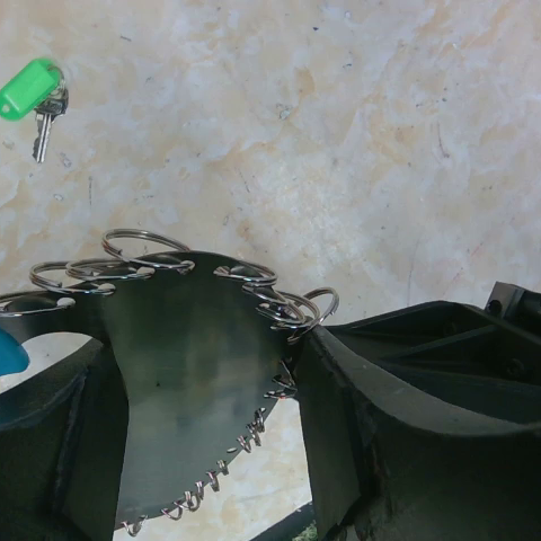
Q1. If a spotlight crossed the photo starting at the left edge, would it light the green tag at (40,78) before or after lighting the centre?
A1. Before.

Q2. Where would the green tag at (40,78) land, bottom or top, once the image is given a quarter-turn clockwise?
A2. Top.

